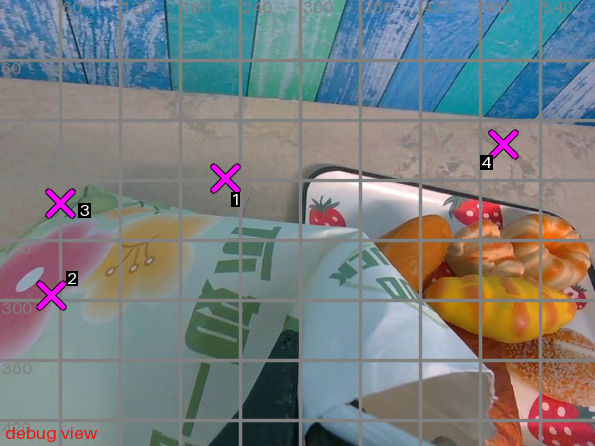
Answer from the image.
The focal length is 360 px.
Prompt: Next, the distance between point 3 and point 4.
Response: 0.566 m

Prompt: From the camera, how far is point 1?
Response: 0.390 m

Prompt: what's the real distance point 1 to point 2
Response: 0.257 m

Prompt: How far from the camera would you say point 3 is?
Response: 0.334 m

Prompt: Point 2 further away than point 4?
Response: no

